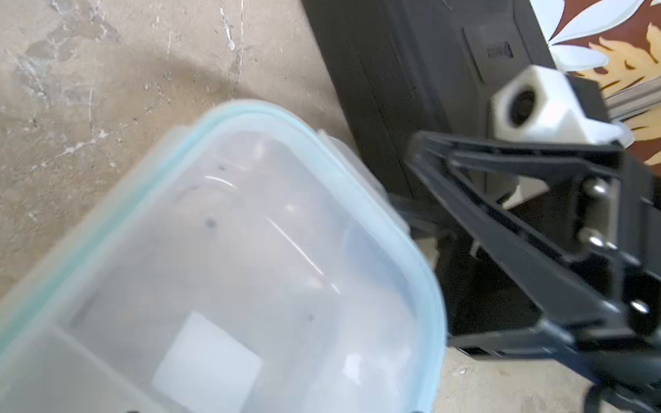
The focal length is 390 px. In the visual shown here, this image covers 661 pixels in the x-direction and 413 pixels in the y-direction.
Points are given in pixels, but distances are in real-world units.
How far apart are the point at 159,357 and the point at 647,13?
733 mm

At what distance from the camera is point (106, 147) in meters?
0.17

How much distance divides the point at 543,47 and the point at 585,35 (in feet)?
1.08

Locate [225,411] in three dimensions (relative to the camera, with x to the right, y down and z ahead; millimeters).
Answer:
(-50, 90, 175)

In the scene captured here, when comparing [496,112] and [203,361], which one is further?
[496,112]

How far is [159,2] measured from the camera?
20.6 cm

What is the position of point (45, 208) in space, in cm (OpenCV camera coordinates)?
(-11.8, 0.1, 14.7)

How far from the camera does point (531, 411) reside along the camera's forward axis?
1.154ft

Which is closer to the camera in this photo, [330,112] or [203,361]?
[203,361]

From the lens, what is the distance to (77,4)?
0.577 feet

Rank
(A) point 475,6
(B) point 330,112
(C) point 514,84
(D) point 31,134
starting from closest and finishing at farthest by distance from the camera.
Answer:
(D) point 31,134 → (C) point 514,84 → (B) point 330,112 → (A) point 475,6

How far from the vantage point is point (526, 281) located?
5.86 inches

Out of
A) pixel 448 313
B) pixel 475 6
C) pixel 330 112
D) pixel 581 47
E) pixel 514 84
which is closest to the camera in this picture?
pixel 448 313

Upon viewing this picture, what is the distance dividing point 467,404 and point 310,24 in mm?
280

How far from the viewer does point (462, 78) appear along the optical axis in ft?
0.87

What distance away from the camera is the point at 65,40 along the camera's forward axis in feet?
0.55

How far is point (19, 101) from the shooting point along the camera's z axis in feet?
0.49

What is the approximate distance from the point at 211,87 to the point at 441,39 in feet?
0.49

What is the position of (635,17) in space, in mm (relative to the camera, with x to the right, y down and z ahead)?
(413, -243, 604)

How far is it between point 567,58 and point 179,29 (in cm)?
66.1

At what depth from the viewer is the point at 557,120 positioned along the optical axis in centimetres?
21.5

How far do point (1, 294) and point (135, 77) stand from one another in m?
0.11

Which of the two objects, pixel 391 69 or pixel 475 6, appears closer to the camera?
pixel 391 69
